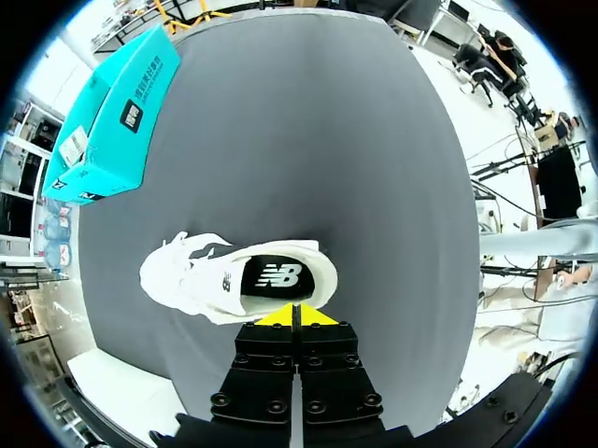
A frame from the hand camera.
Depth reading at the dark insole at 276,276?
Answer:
24.4 centimeters
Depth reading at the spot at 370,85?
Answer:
31.4 centimeters
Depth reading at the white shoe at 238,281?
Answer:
17.0 centimeters
